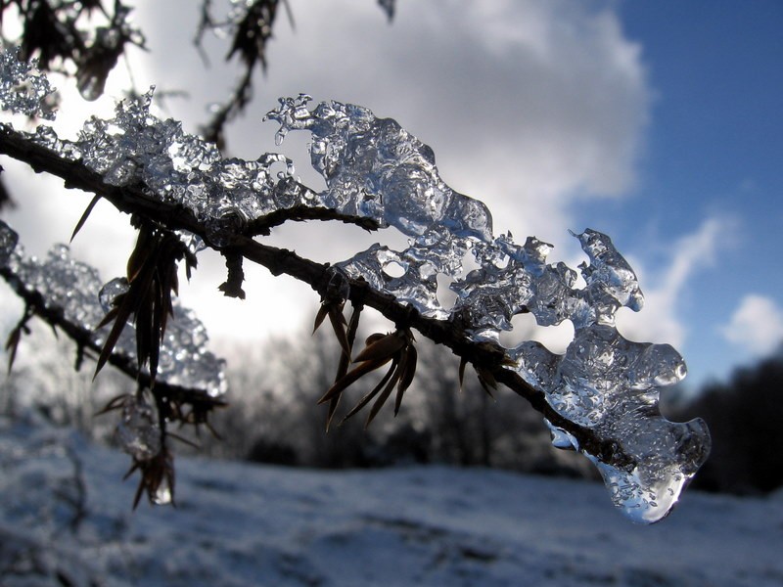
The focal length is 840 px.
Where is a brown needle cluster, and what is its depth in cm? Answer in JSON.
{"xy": [370, 362], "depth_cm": 10.6}
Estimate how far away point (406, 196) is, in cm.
11.1
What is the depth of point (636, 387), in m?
0.108
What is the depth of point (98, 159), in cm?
11.4
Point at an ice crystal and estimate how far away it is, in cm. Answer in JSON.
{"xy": [507, 291], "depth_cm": 10.9}
